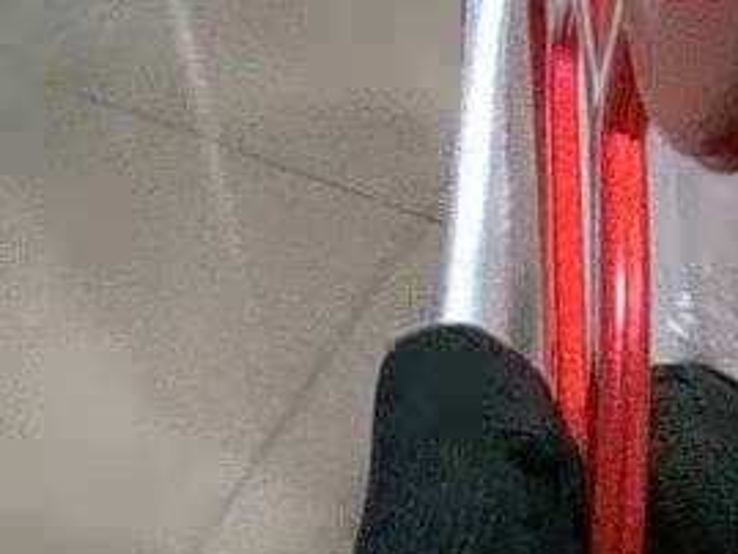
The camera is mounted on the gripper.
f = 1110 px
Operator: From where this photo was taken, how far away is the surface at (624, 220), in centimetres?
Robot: Roughly 7.3 centimetres.
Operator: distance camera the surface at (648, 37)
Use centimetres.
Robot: Roughly 6.7 centimetres.
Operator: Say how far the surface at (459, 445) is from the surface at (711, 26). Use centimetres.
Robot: Roughly 3.0 centimetres.
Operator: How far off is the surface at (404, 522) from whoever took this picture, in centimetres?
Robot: Roughly 6.7 centimetres.
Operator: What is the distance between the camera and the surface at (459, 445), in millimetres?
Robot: Roughly 71 millimetres.
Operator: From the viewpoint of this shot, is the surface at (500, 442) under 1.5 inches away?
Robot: No.
